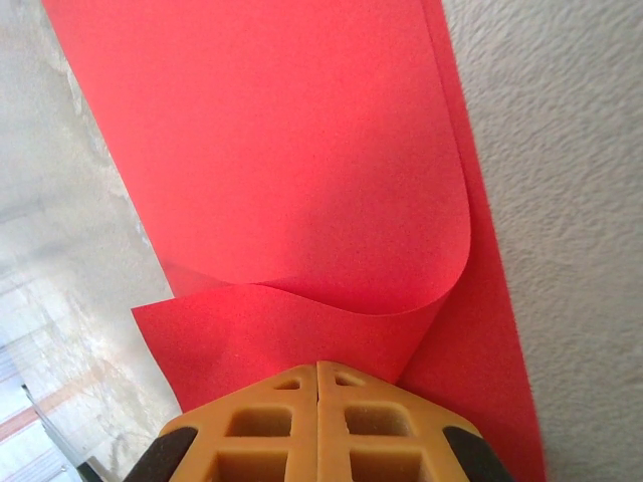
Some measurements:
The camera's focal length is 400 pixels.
Q: Does point (422, 301) appear deeper in the image than point (70, 281)?
A: nope
Q: Camera-to-point (224, 51) range in centimetres?
A: 7.4 cm
Q: Tell me how far into the scene point (115, 88) sits, measured from the camera. [centimetres]
A: 10.4 cm
Q: Please tell me the depth of point (480, 107) as seen from the camera. [centimetres]
A: 5.1 cm
Q: Is point (410, 161) set back farther from the camera than point (110, 90)?
A: nope
